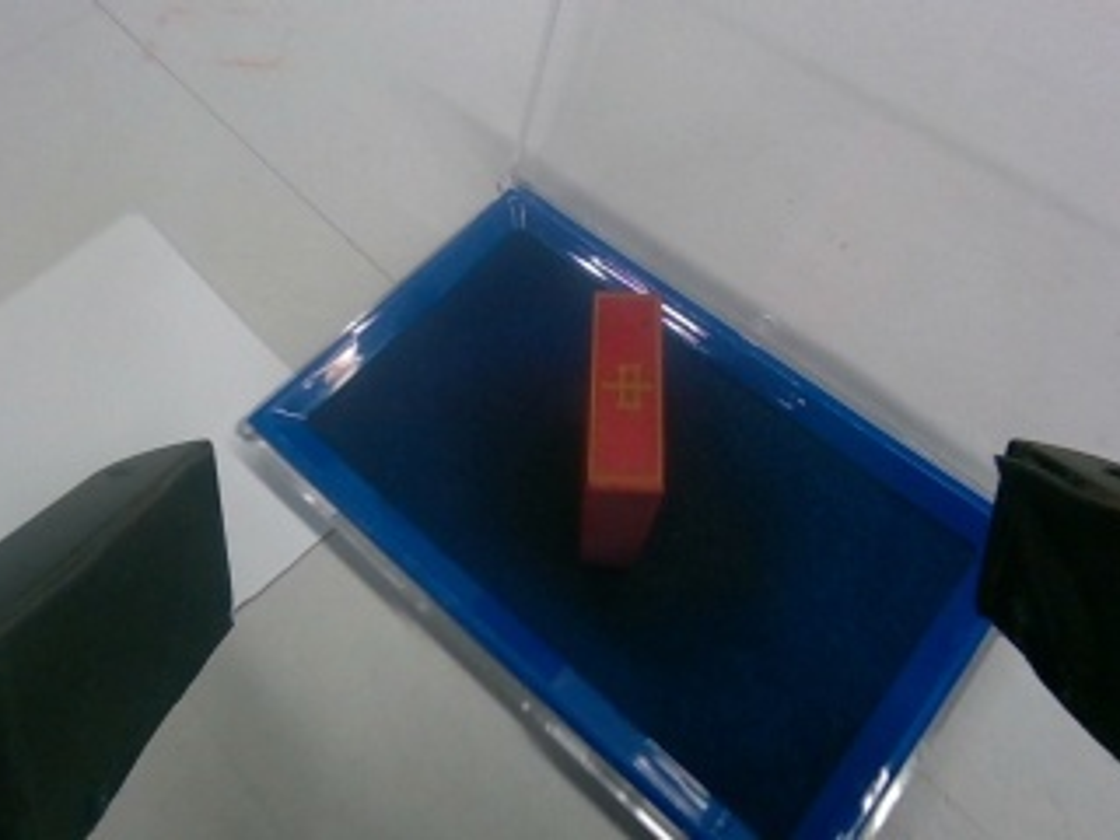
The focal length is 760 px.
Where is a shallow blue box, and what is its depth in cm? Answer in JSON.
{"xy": [747, 666], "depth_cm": 13.3}
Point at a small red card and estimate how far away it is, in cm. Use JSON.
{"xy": [621, 467], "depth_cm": 10.4}
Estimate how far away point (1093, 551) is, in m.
0.073
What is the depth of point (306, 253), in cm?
19.4
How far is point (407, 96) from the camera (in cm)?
21.6
